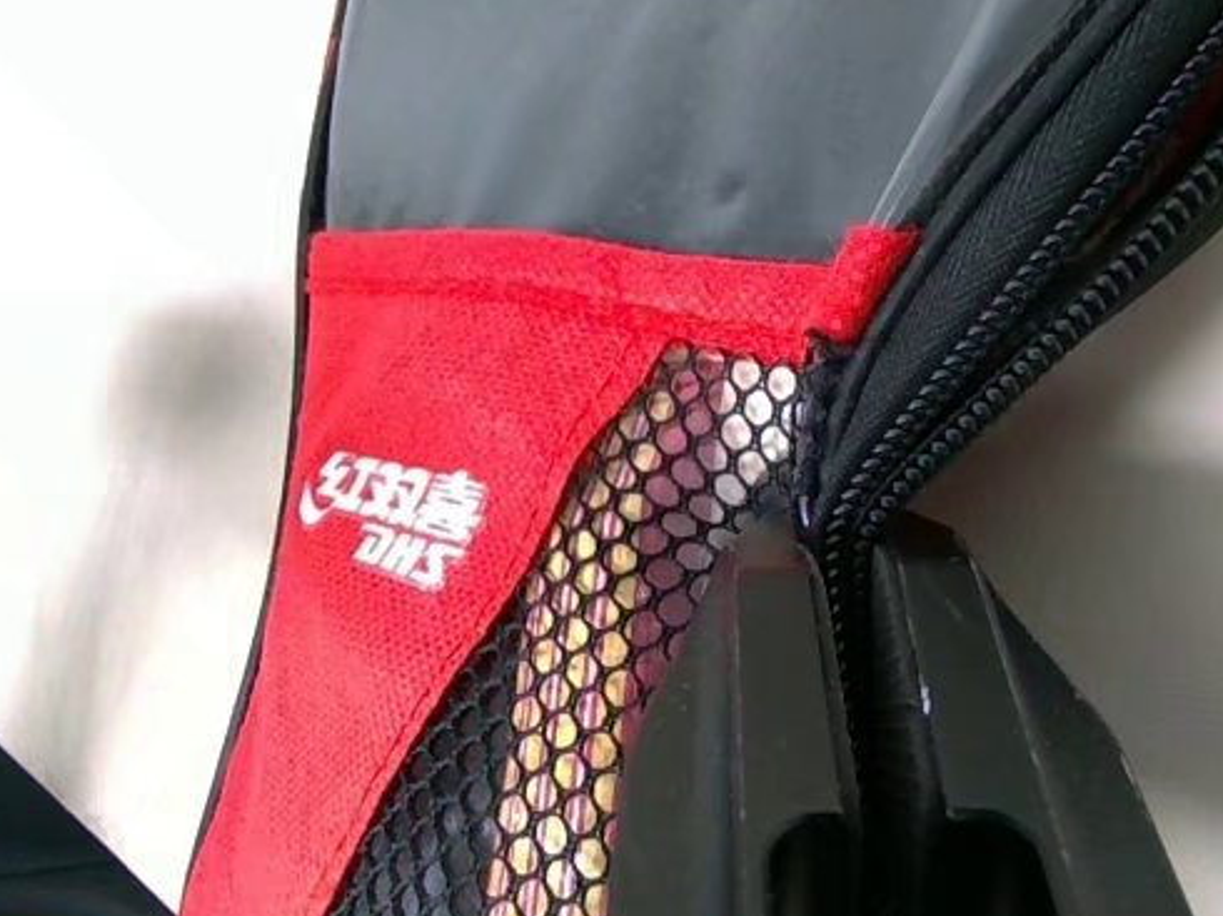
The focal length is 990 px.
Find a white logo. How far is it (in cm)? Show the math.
Location: (423, 515)
Opposite edges: (366, 565), (408, 466)
Apparent size = √((408 − 366)² + (565 − 466)²) = 108 px
Physical size ≈ 1.5 cm
Depth = focal length × physical size ÷ apparent size = 990 × 1.5 ÷ 108 = 13.8 cm
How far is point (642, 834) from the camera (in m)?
0.061
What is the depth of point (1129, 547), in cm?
9.7
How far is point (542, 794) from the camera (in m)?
0.103
